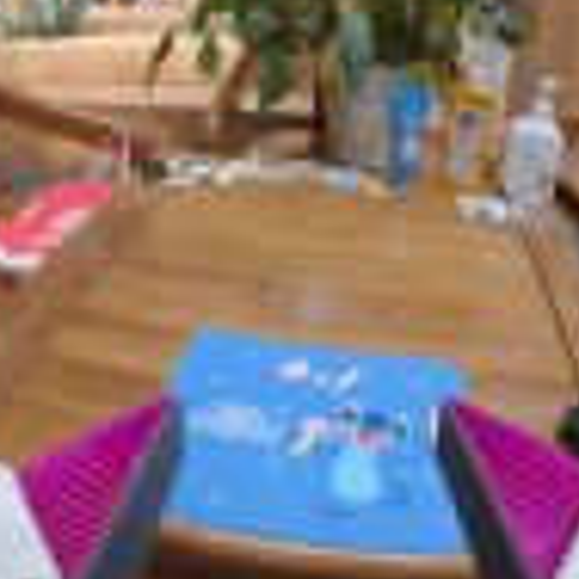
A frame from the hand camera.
Please report the distance between the lens and the spot at (x=175, y=206). Measure in centimetres. Reply in plain English. -> The depth of the spot at (x=175, y=206) is 74.8 cm.
More than 100 cm between the camera and the spot at (x=163, y=261)? (yes/no) -> no
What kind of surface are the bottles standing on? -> They are standing on a brown wooden tabletop.
Give the depth of the spot at (x=360, y=286) relative to the camera. Measure in centimetres. Reply in plain English. -> The spot at (x=360, y=286) is at a depth of 60.7 cm.
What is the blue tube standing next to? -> It is standing next to a bottle of yellow-orange liquid.
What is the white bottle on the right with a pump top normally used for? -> Dispensing liquid, such as soap or lotion
